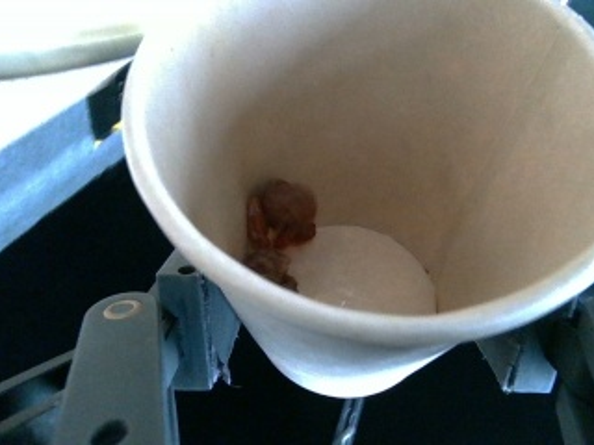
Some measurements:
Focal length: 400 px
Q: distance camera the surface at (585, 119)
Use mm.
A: 66 mm
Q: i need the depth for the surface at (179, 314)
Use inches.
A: 3.0 in
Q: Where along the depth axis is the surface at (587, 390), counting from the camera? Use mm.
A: 66 mm
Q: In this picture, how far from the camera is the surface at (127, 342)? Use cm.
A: 6.3 cm
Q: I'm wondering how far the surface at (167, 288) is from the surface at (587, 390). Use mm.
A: 76 mm
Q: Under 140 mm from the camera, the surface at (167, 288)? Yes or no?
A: Yes
